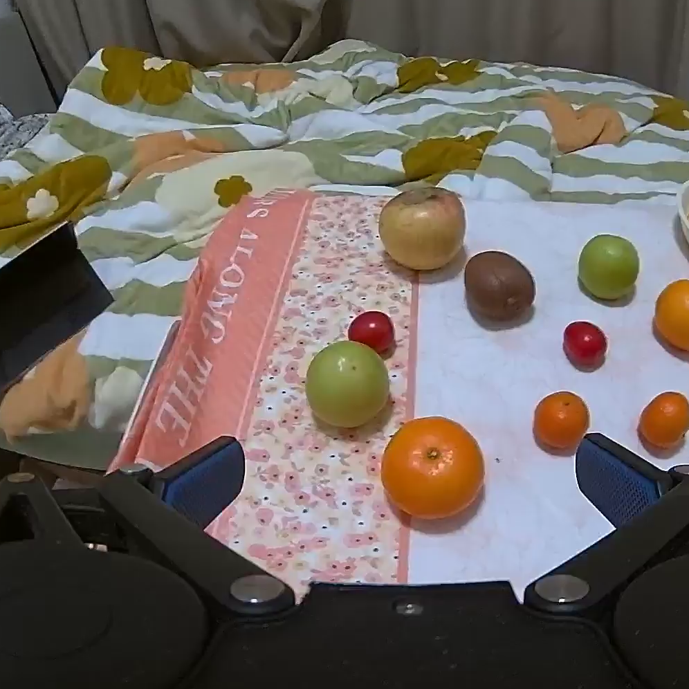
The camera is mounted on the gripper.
How do the striped blanket at (151, 145) and the large orange at (431, 470) compare, which is closer to the camera?
The large orange is closer.

Does the large orange at (431, 470) surpass 7.8 cm in width? Write 1 for yes and 0 for no.
0

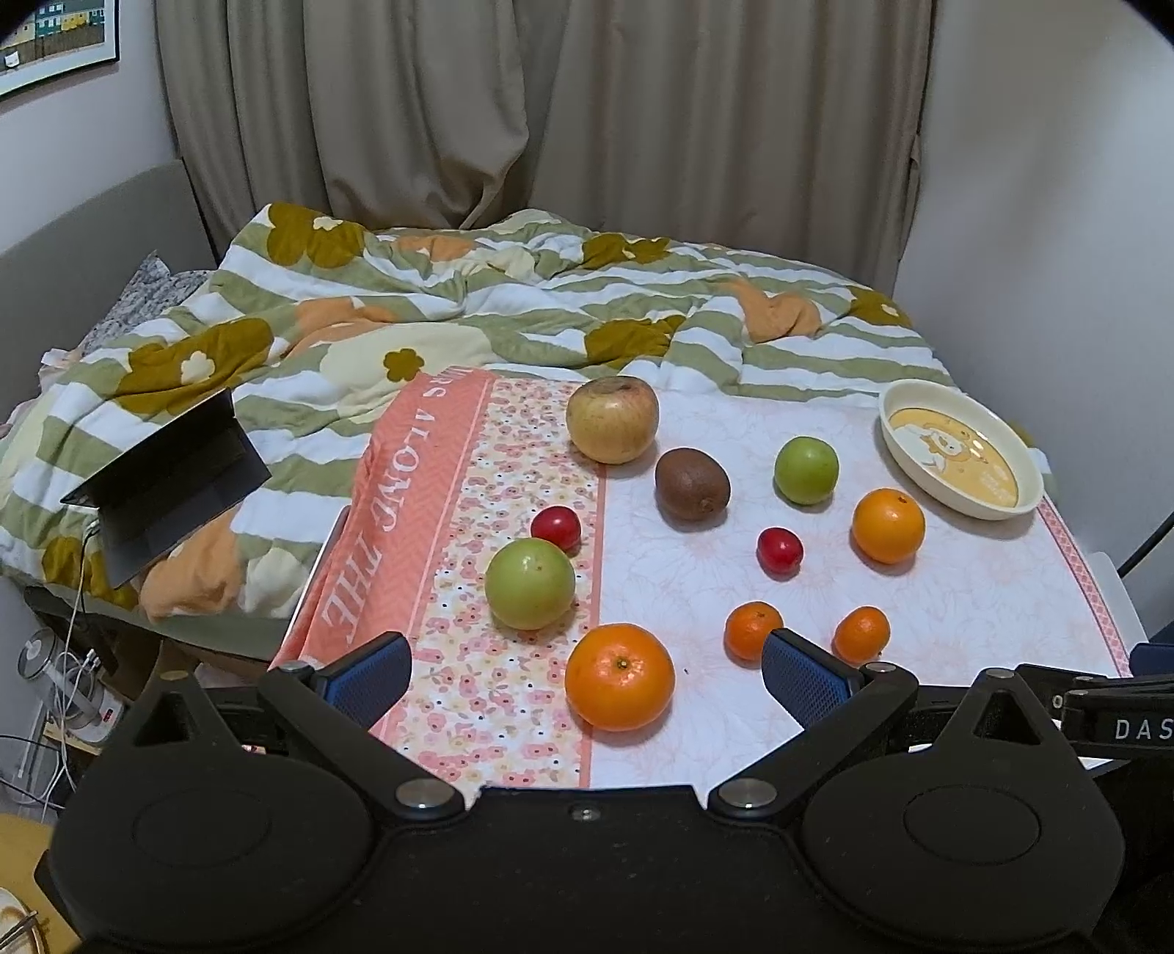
How do the cream plate at (963, 455) and the striped blanket at (320, 316) compare, which is closer to the camera?
The cream plate is closer.

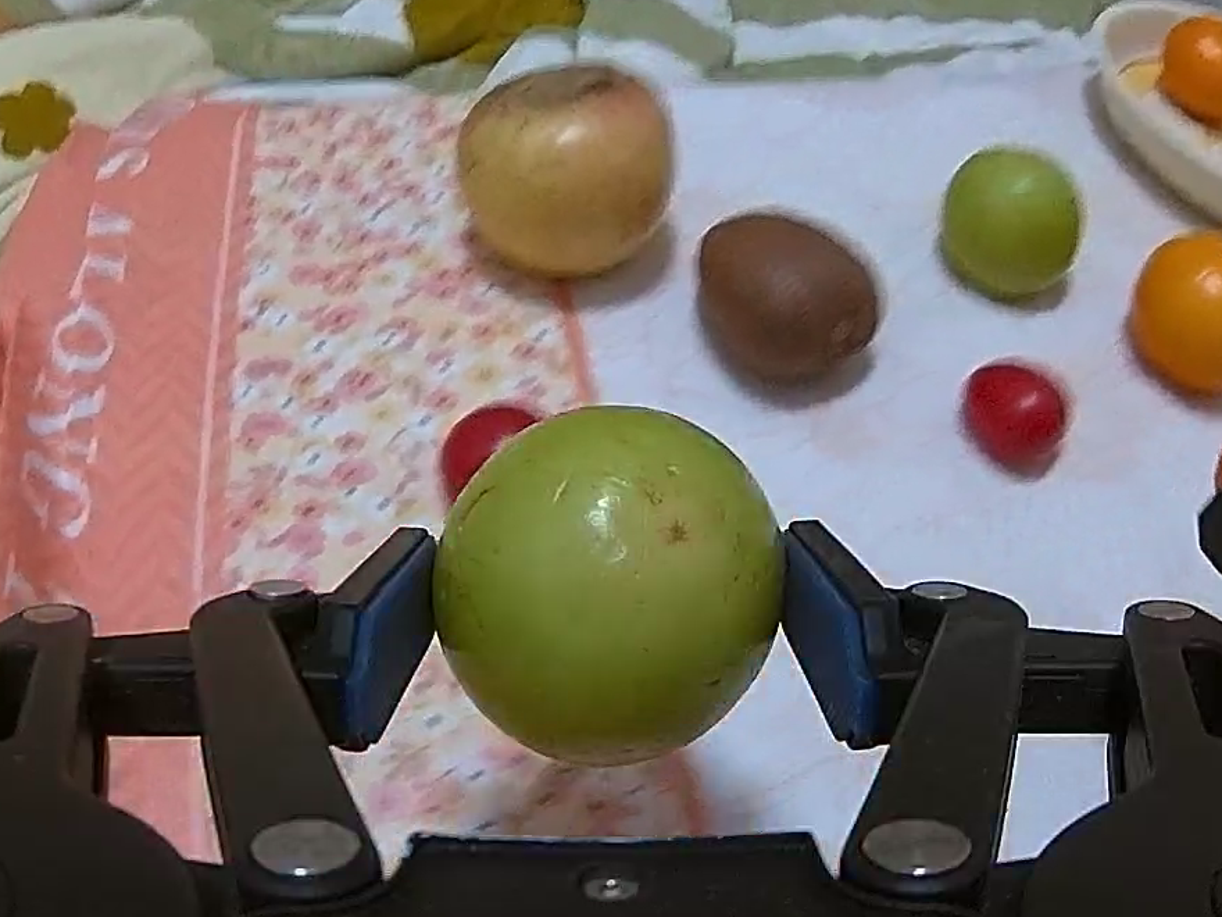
How do the small red fruit at (1017, 409) and the green apple at (608, 564) compare, which is closer to the camera?
The green apple is closer.

